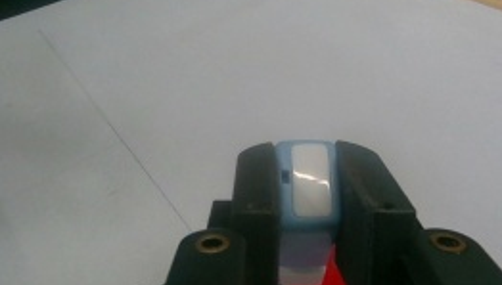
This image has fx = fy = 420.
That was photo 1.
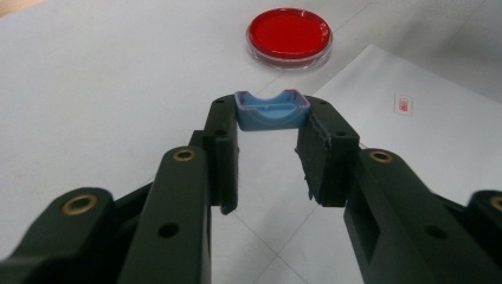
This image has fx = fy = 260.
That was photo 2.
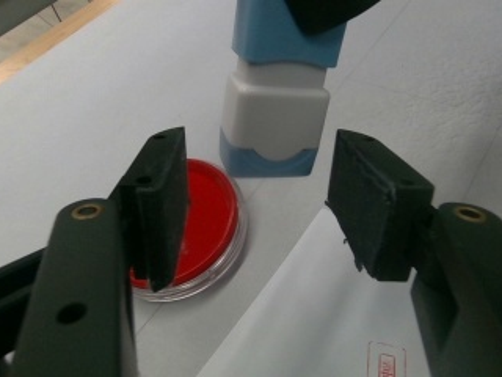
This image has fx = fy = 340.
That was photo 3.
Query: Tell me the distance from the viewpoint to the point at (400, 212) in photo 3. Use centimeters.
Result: I'd estimate 8.2 centimetres.
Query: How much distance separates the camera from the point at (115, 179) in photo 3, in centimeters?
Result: Depth: 21.8 centimetres.
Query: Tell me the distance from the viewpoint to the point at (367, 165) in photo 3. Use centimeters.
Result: Roughly 9.2 centimetres from the viewpoint.
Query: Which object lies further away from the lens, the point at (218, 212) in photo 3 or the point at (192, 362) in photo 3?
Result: The point at (218, 212) in photo 3.
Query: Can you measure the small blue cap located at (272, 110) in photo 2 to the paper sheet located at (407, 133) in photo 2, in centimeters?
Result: About 15.2 centimetres.
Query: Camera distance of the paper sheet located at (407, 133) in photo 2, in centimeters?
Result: Looks like 18.9 centimetres.
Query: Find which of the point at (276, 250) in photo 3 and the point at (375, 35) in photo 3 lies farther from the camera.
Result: The point at (375, 35) in photo 3 sits farther back.
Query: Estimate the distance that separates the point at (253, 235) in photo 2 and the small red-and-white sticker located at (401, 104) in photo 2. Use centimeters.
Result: Approximately 15.5 centimetres.
